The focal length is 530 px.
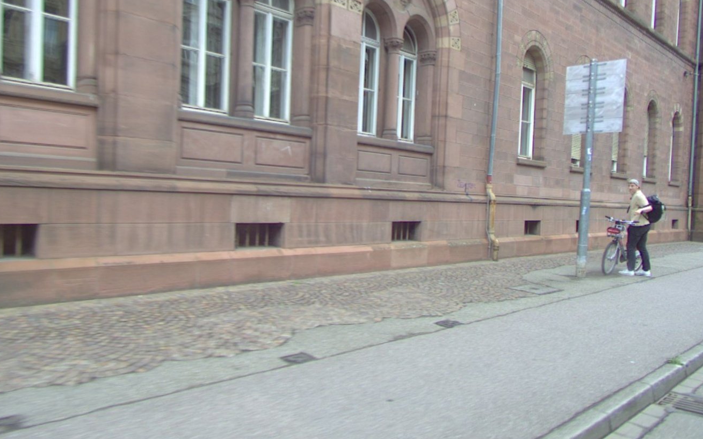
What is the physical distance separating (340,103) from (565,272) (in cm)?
530

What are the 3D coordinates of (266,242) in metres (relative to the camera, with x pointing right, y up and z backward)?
(-1.30, -0.34, -8.07)

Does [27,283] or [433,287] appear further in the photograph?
[433,287]

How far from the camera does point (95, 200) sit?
19.3 ft

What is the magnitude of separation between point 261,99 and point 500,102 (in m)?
6.38

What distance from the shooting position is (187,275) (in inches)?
263

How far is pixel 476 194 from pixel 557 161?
416cm

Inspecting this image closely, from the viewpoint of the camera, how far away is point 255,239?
7999 millimetres

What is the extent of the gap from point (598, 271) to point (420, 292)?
204 inches

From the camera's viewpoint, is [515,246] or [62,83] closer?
[62,83]

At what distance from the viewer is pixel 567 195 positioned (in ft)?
50.7

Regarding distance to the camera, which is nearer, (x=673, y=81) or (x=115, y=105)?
(x=115, y=105)

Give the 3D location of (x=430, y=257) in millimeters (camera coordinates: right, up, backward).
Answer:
(1505, -718, -10633)

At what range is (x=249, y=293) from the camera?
6.65 metres

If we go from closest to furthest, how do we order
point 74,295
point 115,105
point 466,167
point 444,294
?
point 74,295 → point 115,105 → point 444,294 → point 466,167

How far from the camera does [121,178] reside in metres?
6.11

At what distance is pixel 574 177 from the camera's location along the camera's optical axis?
15901mm

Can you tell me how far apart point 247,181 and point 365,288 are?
223 centimetres

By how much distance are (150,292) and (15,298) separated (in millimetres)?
1516

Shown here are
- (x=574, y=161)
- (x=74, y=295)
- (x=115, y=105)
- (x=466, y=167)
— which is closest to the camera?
(x=74, y=295)

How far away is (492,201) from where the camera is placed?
12.2m

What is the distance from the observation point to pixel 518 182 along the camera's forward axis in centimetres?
1353

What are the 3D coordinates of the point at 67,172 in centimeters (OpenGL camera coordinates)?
(-321, 51, -569)
